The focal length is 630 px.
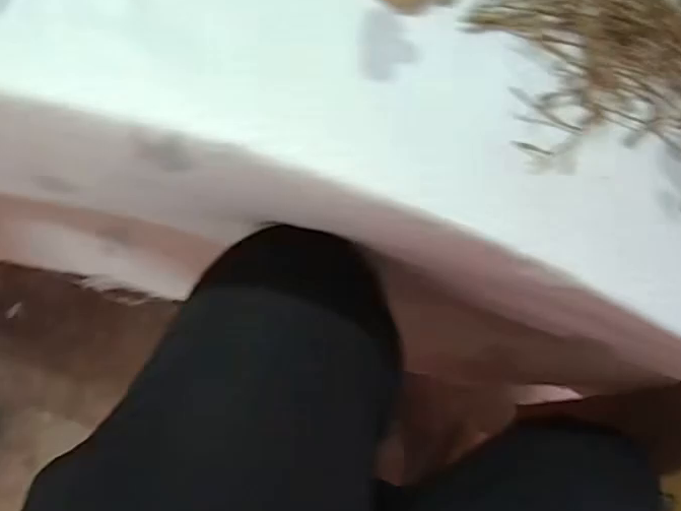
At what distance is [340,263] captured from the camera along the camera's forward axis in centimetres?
48.5

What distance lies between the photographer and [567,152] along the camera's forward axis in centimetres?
34.8

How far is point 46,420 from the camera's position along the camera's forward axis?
840 mm

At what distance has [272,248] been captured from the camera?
47.4cm

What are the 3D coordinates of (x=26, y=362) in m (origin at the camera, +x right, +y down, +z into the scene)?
(-0.481, 0.153, 0.867)

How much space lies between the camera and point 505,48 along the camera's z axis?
0.368m

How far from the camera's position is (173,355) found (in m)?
0.423

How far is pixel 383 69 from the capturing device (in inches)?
13.15

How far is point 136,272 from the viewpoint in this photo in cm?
66.1

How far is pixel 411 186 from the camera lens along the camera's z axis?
0.313 metres
